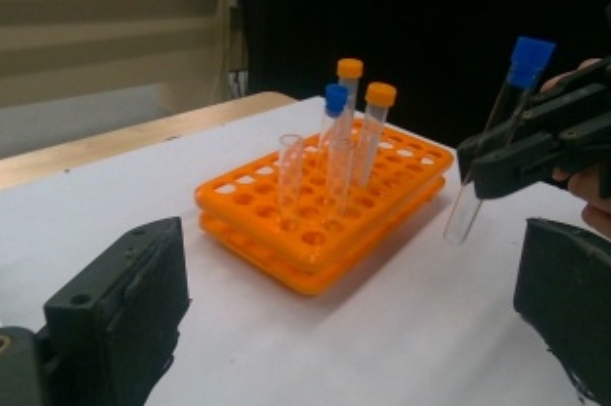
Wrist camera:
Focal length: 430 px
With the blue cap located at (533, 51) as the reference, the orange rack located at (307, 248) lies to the left in the picture.
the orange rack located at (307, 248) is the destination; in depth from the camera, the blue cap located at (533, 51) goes farther
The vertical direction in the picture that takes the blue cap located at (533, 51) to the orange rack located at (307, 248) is down.
